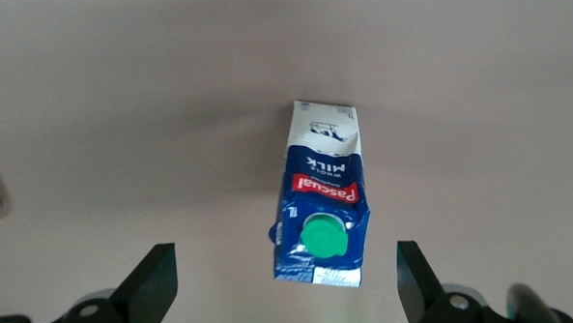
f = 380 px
**What's the straight-line gap from fingertip to the milk?**
0.135 metres

